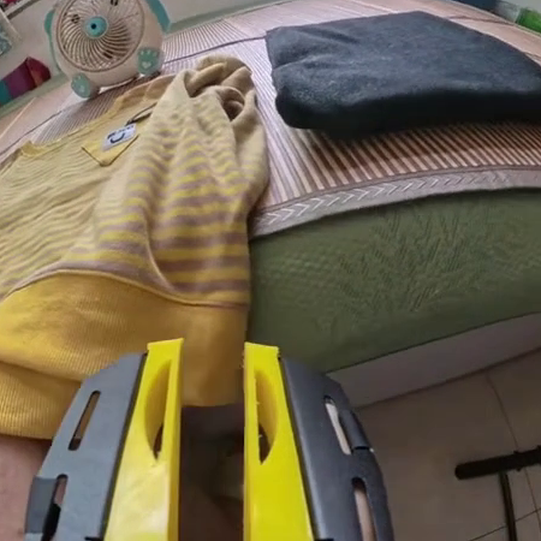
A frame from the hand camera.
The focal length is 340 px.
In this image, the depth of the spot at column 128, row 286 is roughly 23 centimetres.
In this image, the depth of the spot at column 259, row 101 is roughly 49 centimetres.
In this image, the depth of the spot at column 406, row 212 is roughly 30 centimetres.
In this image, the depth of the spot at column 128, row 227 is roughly 25 centimetres.
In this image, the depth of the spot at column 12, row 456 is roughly 15 centimetres.
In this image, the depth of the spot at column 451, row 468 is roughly 59 centimetres.
